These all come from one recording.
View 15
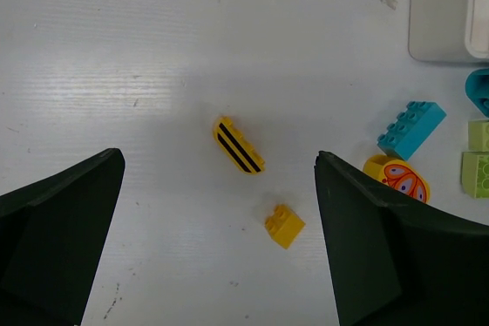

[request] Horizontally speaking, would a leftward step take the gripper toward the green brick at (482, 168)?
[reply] no
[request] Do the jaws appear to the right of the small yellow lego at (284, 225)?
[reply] no
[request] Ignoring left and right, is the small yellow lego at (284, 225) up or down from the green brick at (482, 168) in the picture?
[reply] down
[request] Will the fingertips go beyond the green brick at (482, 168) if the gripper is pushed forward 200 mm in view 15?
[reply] yes
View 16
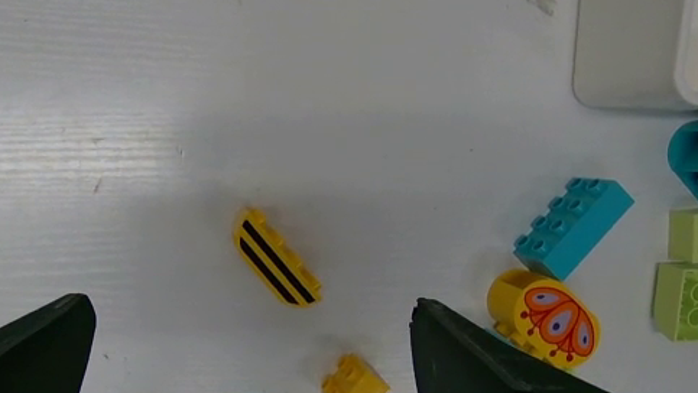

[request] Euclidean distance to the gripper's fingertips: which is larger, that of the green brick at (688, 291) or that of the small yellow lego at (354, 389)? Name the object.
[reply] the green brick
